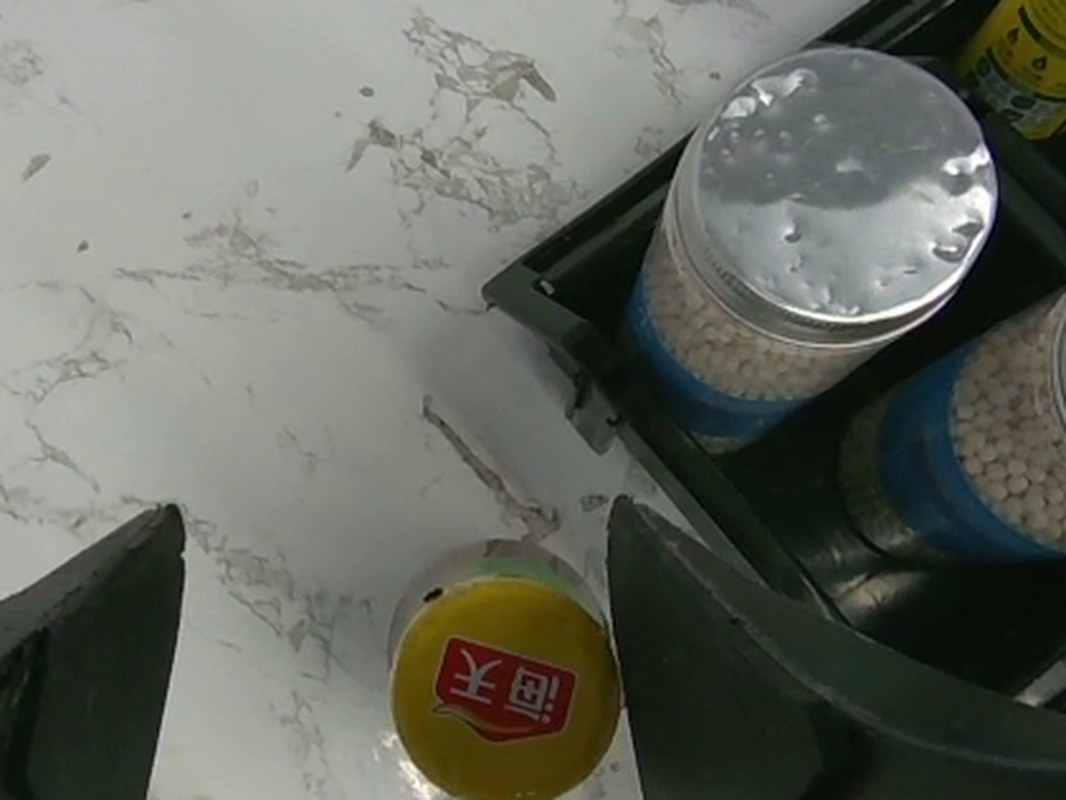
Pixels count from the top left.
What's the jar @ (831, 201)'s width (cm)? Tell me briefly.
Width-wise, the jar @ (831, 201) comes in at 5.5 cm.
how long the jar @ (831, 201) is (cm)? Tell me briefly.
The longest measurement of the jar @ (831, 201) is around 9.3 cm.
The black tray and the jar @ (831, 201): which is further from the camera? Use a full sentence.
Between the black tray and the jar @ (831, 201), the one lying at greater depth is the black tray.
